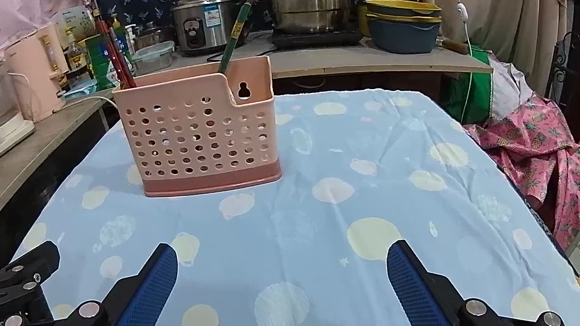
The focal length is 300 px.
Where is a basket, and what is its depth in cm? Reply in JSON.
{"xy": [198, 127], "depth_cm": 32.4}
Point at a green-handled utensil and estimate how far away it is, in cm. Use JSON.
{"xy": [244, 15], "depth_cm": 26.6}
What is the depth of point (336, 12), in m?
0.827
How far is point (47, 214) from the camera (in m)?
0.350
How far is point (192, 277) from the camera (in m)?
0.264
